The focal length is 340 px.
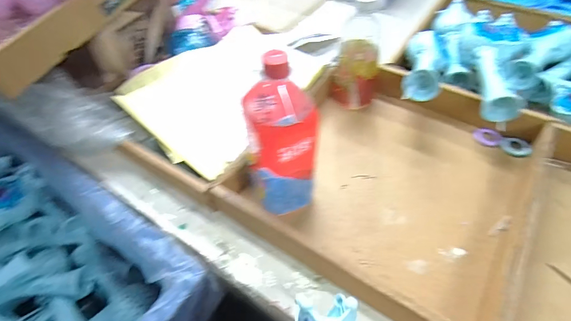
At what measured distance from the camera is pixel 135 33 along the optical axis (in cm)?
59.9

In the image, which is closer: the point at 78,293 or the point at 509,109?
the point at 509,109

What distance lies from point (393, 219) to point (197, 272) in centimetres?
26.3

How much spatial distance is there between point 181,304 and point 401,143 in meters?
0.40

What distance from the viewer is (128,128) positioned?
20.17 inches

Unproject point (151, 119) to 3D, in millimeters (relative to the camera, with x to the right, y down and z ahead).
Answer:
(-200, -62, 504)

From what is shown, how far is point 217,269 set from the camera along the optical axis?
42.2cm

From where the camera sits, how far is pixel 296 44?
0.63m

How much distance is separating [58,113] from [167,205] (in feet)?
0.67

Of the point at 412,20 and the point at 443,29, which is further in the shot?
the point at 412,20

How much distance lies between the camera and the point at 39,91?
0.48 meters

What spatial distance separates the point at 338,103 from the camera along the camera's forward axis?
2.042 ft

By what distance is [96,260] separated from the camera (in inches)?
24.91

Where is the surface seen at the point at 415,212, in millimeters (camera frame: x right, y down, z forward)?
(177, 71, 457)

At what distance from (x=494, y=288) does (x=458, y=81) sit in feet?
1.21

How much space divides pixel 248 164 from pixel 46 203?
403mm

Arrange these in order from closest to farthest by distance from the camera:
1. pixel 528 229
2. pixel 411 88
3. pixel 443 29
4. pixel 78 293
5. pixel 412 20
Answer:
1. pixel 528 229
2. pixel 411 88
3. pixel 78 293
4. pixel 443 29
5. pixel 412 20

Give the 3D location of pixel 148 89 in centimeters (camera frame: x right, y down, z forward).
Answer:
(-22.0, -11.4, 53.9)

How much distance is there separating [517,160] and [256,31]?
51.1 cm

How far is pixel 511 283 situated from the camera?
1.152ft

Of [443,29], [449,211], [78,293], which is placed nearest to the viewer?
[449,211]

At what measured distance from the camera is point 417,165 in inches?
20.07

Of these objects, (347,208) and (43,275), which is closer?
(347,208)
